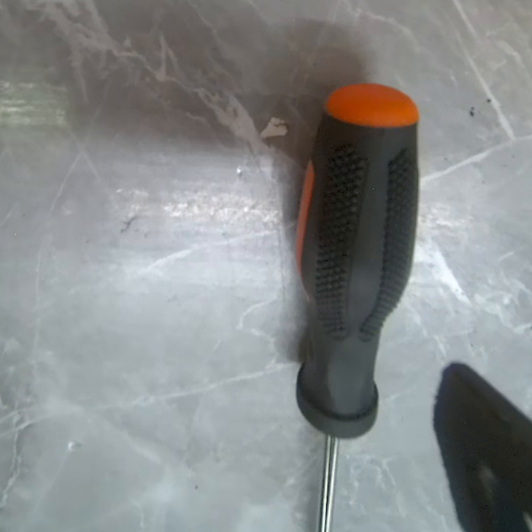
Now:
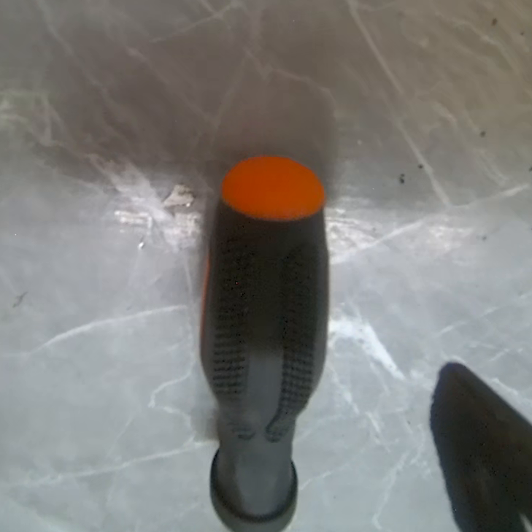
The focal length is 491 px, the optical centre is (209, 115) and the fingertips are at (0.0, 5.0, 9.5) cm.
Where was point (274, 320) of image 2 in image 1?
[377, 219]
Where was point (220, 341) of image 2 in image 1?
[324, 242]
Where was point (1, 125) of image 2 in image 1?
[122, 62]
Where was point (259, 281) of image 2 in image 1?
[366, 183]
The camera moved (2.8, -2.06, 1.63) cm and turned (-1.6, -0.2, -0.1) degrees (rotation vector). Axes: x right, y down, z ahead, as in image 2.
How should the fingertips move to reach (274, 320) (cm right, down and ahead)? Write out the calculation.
In image 1: (377, 219)
Lens distortion: small
With the camera's turn undone = (377, 219) rotated by (1.6, 0.2, 0.1) degrees = (378, 205)
Shift in y = 205 - 320 = -115 px
Pixels from centre = 205 - 115 = 90 px
Depth = (focal length × move down - pixels from centre × move ahead) / shift = (491 × (-2.06) - 90 × 1.63) / (-115) = (-1011.46 - 146.7) / (-115) = -1158.16 / (-115) = 10.1 cm
Right of the camera ≈ 1.3 cm
Down from the camera ≈ 3.9 cm
From the fingertips = (right, down, depth) - fingertips = (1.3, 3.9, 10.1) - (0.0, 5.0, 9.5) = (1.3, -1.1, 0.6) cm
Between the fingers? maybe
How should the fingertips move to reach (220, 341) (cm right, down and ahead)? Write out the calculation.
In image 1: (324, 242)
Lens distortion: small
With the camera's turn undone = (324, 242) rotated by (1.6, 0.2, 0.1) degrees = (325, 228)
Shift in y = 228 - 341 = -113 px
Pixels from centre = 228 - 115 = 113 px
Depth = (focal length × move down - pixels from centre × move ahead) / shift = (491 × (-2.06) - 113 × 1.63) / (-113) = (-1011.46 - 184.19) / (-113) = -1195.65 / (-113) = 10.6 cm
Right of the camera ≈ 0.2 cm
Down from the camera ≈ 4.5 cm
From the fingertips = (right, down, depth) - fingertips = (0.2, 4.5, 10.6) - (0.0, 5.0, 9.5) = (0.2, -0.5, 1.1) cm
Between the fingers? maybe
